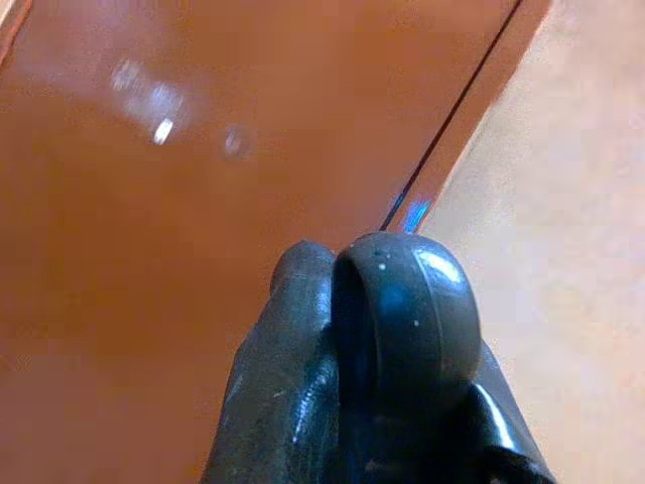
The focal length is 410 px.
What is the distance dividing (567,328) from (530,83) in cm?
32.8

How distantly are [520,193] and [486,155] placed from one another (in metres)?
0.070

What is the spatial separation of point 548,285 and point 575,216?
0.095 meters

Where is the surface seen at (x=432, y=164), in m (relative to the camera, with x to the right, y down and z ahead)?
(0.153, -0.100, 0.571)

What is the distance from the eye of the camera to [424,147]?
22.81 inches

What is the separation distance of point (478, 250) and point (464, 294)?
0.499 meters

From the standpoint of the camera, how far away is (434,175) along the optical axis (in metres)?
0.568

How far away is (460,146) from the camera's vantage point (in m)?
0.565

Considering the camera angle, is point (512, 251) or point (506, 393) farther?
point (512, 251)

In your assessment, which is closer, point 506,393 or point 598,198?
point 506,393

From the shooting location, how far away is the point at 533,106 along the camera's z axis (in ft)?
1.780

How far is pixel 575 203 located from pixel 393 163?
23.8 cm

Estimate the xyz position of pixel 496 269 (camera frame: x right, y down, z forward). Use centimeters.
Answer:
(21.9, 4.2, 51.6)

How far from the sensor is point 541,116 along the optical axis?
53.7 centimetres

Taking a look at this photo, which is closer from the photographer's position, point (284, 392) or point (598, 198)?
point (284, 392)

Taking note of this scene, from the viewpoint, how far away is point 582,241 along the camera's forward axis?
0.501 meters

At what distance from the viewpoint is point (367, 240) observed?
0.211 ft

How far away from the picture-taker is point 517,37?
57.2 centimetres

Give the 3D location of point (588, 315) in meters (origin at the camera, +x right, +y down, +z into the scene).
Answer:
(0.318, 0.095, 0.488)

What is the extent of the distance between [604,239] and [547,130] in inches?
6.12

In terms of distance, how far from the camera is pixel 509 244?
0.518m
